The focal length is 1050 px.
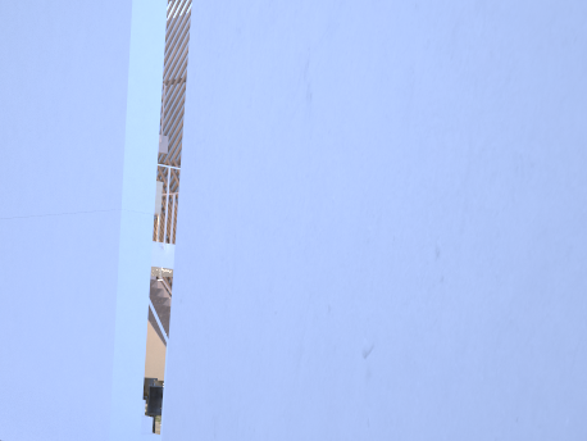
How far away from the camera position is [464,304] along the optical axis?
93cm

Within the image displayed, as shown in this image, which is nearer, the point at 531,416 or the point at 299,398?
the point at 531,416

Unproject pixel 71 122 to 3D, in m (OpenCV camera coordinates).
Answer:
(-1.22, -0.49, 6.54)

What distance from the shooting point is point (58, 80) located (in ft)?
22.1

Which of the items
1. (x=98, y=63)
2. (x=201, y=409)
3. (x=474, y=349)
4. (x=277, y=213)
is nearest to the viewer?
(x=474, y=349)

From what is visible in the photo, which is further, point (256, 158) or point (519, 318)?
point (256, 158)

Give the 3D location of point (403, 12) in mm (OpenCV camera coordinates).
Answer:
(90, -157, 1052)

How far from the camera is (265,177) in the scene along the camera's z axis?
119 centimetres

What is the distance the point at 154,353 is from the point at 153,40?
5.79m

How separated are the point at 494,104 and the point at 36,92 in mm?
6285

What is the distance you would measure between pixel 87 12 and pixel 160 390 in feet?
8.69

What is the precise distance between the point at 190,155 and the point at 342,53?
274 millimetres

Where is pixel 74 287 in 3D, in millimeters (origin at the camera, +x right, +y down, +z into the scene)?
(-1229, 338, 6346)

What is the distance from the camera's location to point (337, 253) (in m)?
1.08

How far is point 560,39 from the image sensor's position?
2.95 feet

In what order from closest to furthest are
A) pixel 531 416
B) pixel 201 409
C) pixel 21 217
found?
pixel 531 416 → pixel 201 409 → pixel 21 217

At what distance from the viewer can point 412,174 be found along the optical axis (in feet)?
3.31

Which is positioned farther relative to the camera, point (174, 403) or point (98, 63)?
point (98, 63)

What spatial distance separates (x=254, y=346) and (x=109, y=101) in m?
5.11

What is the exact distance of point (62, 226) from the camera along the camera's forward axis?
6.55 m

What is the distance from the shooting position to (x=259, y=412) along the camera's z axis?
1148 millimetres

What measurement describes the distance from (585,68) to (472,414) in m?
0.25

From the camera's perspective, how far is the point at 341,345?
105cm
